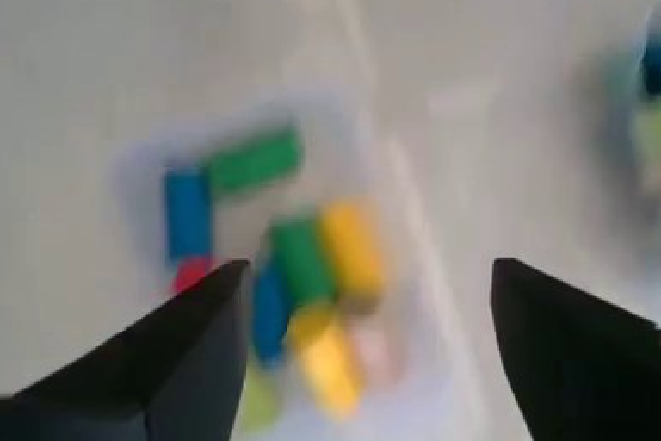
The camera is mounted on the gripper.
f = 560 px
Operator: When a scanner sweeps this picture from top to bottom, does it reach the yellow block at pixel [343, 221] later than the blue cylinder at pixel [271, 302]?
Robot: no
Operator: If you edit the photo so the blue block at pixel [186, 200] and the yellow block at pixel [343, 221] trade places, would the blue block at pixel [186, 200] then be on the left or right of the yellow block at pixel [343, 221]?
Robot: right
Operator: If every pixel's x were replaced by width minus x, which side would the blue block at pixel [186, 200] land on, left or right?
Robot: right
